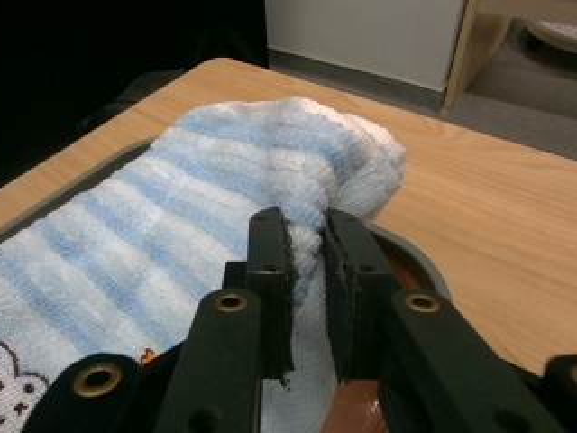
Q1. What is the distance between the camera and the spot at pixel column 341, row 56 in m? Digits only.
A1. 1.416

Q2. How far off is the spot at pixel column 179, row 190 from whoever took this picture in m? Digits only.
A2. 0.151

Q3. What's the distance to the spot at pixel column 27, row 128 from the camera position in m? Digits only.
A3. 1.208

